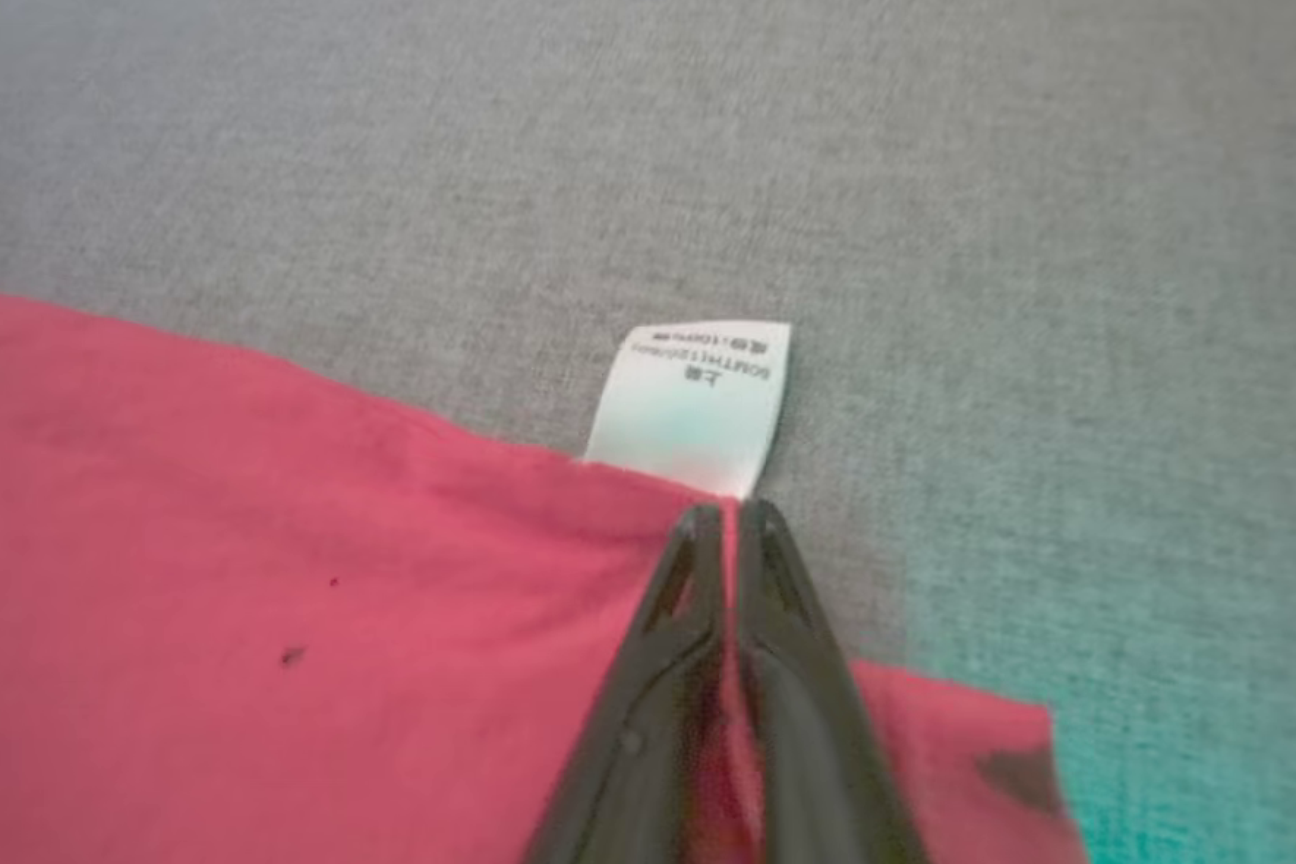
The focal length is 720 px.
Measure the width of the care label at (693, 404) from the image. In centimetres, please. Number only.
2.8
